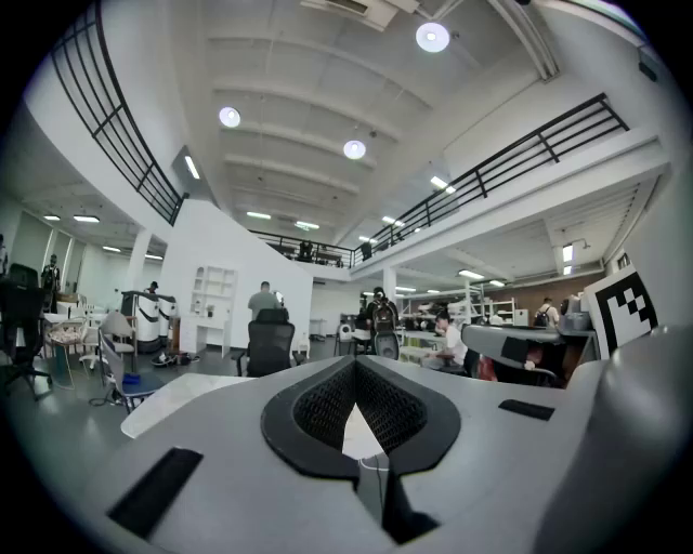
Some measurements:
Give me the depth of the spot at x=441, y=182. I need it in meters. Round it.
Answer:
4.4
how much further is the spot at x=354, y=213 than the spot at x=365, y=176 from the cam
I need it in meters. Round it.
Answer:
0.8
Okay, how far behind the spot at x=420, y=162 does the spot at x=273, y=226 sit? I need it in meters. Round it.
Answer:
4.4
Has the spot at x=249, y=293 got more than 2.3 m of space between it and the camera?
Answer:
yes
What's the camera's distance to the spot at x=219, y=301? I need it in meters. Round it.
Answer:
3.0
How much distance lies between the spot at x=273, y=226 and the spot at x=365, y=176, point to point? I need it in meters. Round it.
Answer:
5.1
